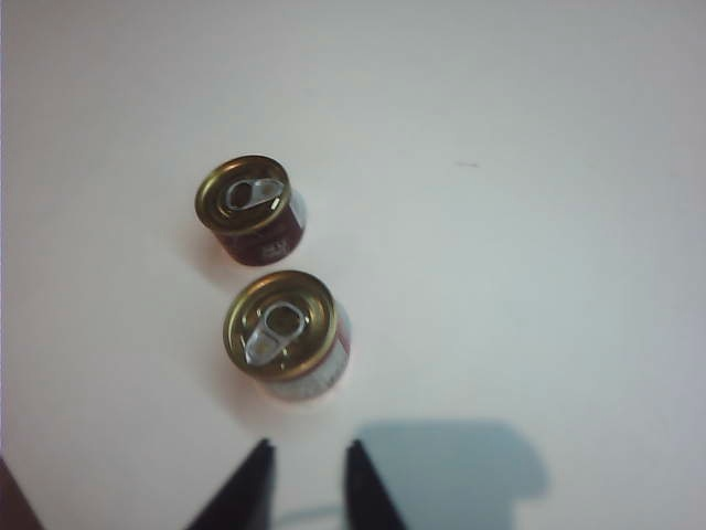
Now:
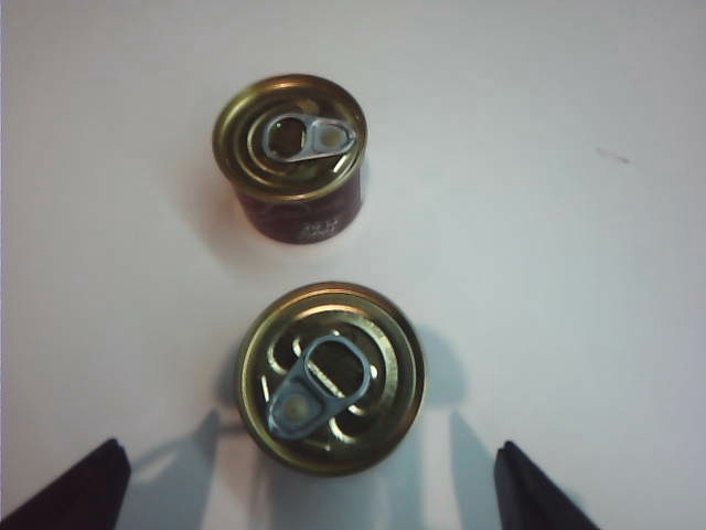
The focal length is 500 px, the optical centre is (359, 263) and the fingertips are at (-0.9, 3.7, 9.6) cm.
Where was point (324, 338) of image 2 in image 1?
[276, 305]
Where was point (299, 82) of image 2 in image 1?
[243, 161]
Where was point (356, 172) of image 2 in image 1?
[287, 206]
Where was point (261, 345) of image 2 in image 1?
[238, 316]
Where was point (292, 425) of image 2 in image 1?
[260, 356]
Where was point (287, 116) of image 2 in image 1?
[239, 182]
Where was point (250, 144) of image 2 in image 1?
[219, 204]
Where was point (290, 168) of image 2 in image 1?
[245, 213]
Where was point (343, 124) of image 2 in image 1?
[274, 179]
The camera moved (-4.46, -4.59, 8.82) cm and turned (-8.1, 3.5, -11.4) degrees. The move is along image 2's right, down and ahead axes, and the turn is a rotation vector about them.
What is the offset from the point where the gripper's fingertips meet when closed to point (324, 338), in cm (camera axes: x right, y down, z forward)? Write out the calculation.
Same point in image 1: (276, 305)
Lens distortion: small
Without the rotation = (276, 305) rotated by (8.1, -3.5, 11.4) degrees = (245, 214)
Shift in y = 214 - 338 = -124 px
Pixels from centre = 214 - 263 = -49 px
Depth = (focal length · move down - pixels from centre · move ahead) / shift = (500 · (-4.59) - (-49) · 8.82) / (-124) = (-2295 - (-432.18)) / (-124) = -1862.82 / (-124) = 15.0 cm
Right of the camera = (x - centre x) · depth / focal length = (324 - 359) · 15.0 / 500 = -1.1 cm
Down from the camera = (y - centre y) · depth / focal length = (338 - 263) · 15.0 / 500 = 2.2 cm
Offset = (right, down, depth) - fingertips = (-1.1, 2.2, 15.0) - (-0.9, 3.7, 9.6) = (-0.2, -1.5, 5.4) cm
Would the fingertips close on that exact spot? no
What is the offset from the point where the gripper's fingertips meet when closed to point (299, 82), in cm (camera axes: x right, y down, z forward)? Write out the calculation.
Same point in image 1: (243, 161)
Lens distortion: small
Without the rotation = (243, 161) rotated by (8.1, -3.5, 11.4) degrees = (236, 57)
Shift in x = 236 - 299 = -63 px
Pixels from centre = 236 - 359 = -123 px
Depth = (focal length · move right - pixels from centre · move ahead) / shift = (500 · (-4.46) - (-123) · 8.82) / (-63) = (-2230 - (-1084.86)) / (-63) = -1145.14 / (-63) = 18.2 cm
Right of the camera = (x - centre x) · depth / focal length = (299 - 359) · 18.2 / 500 = -2.2 cm
Down from the camera = (y - centre y) · depth / focal length = (82 - 263) · 18.2 / 500 = -6.6 cm
Offset = (right, down, depth) - fingertips = (-2.2, -6.6, 18.2) - (-0.9, 3.7, 9.6) = (-1.3, -10.3, 8.6) cm
Would the fingertips close on that exact spot? no
